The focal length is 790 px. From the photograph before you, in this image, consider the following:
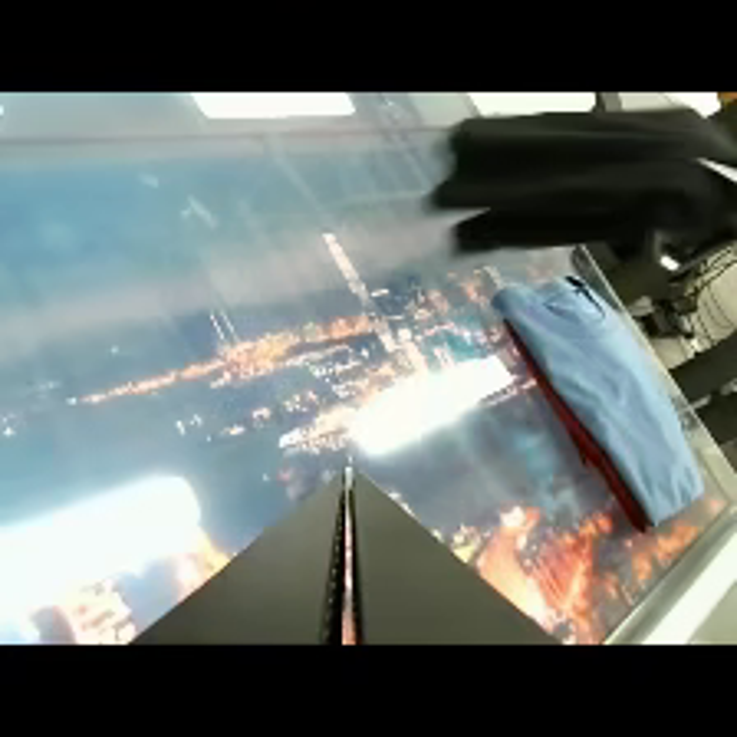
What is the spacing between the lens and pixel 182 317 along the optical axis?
0.730 metres

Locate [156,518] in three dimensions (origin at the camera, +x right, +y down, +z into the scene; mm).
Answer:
(-147, 108, 620)

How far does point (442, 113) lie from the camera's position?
3.927ft

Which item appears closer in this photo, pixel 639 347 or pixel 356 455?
pixel 356 455

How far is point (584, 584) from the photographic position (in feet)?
2.885

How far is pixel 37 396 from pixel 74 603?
0.533 ft

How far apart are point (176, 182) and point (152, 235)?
0.082 meters

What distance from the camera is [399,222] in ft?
3.284

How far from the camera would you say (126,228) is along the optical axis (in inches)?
29.23

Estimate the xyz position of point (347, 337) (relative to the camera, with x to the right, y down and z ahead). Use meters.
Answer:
(0.004, -0.047, 0.845)

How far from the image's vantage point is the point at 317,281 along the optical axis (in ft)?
2.822

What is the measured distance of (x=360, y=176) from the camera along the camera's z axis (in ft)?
3.268

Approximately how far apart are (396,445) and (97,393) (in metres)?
0.310

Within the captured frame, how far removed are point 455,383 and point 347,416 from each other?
0.592 feet

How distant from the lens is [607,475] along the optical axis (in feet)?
3.249

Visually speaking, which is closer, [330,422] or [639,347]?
[330,422]

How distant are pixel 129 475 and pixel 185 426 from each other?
0.235 feet

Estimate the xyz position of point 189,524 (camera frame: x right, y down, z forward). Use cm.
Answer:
(-12.4, 11.5, 63.3)

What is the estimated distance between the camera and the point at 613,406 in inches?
39.83

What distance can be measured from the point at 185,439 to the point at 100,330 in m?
0.118
